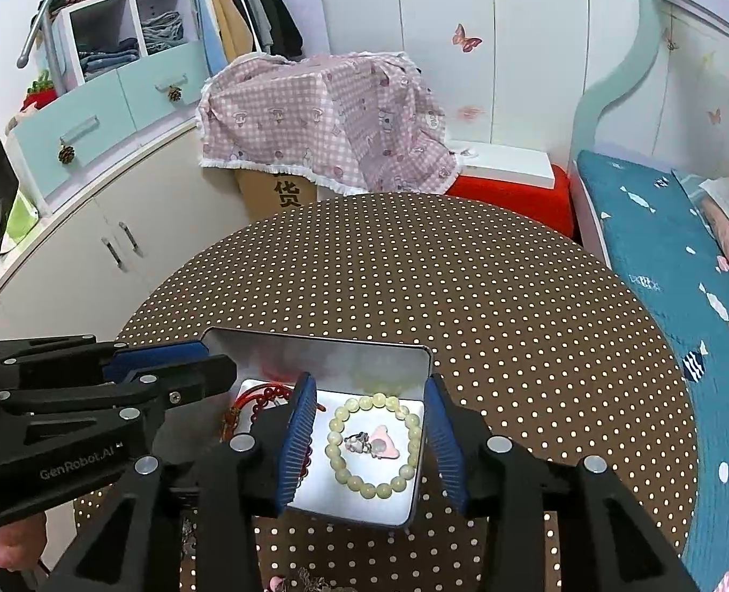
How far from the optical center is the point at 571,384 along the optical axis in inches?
8.01

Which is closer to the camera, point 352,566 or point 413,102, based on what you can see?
point 352,566

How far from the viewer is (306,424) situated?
0.337ft

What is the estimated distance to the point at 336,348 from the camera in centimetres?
18.2

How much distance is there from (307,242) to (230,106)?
798 mm

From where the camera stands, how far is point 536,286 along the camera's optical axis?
0.27 meters

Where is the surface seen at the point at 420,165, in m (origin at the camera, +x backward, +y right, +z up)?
(-1.169, 0.212, 0.492)

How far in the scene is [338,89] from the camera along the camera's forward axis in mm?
772

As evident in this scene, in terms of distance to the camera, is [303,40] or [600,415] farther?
[303,40]

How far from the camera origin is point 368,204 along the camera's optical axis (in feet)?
1.33

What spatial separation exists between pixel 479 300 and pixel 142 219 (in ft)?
3.06

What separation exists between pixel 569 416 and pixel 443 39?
1.45m

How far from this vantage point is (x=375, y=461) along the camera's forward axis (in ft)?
0.61

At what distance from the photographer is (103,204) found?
652mm

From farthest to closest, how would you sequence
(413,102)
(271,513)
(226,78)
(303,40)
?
1. (303,40)
2. (413,102)
3. (226,78)
4. (271,513)

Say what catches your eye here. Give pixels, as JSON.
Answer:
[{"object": "pale bracelet", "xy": [373, 446]}]

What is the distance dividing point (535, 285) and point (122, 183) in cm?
97.2

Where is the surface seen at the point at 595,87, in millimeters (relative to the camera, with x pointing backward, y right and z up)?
(-894, 935, 854)
